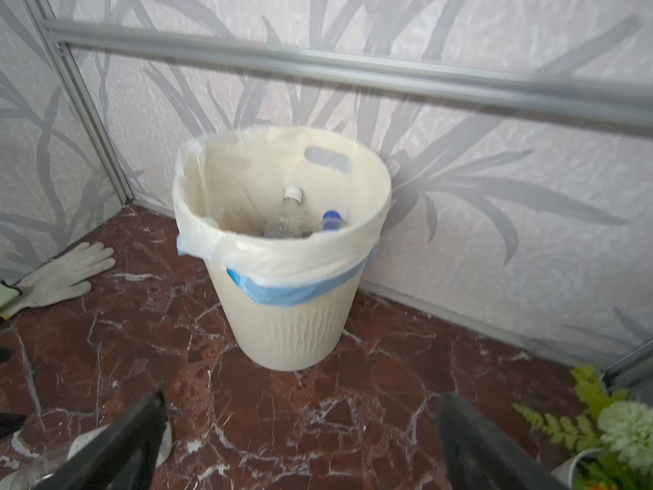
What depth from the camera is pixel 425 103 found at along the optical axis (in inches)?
16.01

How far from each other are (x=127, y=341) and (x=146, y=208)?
1.385 feet

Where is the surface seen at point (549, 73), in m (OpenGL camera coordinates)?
(0.253, 0.184, -0.349)

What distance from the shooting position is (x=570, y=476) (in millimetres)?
312

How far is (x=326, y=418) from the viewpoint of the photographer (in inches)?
16.67

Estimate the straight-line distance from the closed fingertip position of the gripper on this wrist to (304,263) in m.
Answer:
0.172

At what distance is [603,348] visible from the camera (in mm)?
535

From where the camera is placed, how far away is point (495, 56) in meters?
0.354

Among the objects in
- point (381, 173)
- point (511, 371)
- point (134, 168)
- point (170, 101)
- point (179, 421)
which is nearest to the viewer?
point (381, 173)

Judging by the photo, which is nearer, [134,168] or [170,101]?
[170,101]

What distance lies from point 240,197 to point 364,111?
0.774ft

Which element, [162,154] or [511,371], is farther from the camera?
[162,154]

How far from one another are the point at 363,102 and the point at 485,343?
454mm

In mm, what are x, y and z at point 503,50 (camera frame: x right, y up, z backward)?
(203, 212, -348)

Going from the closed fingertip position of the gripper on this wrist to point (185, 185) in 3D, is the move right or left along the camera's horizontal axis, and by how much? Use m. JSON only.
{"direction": "left", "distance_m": 0.156}

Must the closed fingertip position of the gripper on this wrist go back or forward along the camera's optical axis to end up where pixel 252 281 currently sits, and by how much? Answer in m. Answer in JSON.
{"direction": "forward", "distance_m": 0.174}

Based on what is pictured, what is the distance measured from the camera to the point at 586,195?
1.345 feet

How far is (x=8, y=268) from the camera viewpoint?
56.3 cm

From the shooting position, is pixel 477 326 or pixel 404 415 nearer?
pixel 404 415

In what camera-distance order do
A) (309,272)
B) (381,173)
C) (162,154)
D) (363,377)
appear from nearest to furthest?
(309,272)
(381,173)
(363,377)
(162,154)

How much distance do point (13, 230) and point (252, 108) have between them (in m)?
0.620

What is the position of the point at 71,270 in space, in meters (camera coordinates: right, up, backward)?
(-0.569, -0.054, -0.554)

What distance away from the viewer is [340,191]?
1.515ft

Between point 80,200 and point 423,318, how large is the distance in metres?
0.893

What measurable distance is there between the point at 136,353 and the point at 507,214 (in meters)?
0.656

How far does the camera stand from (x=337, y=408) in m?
0.434

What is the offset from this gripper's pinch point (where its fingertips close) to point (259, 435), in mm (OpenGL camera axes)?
(-88, -212, -302)
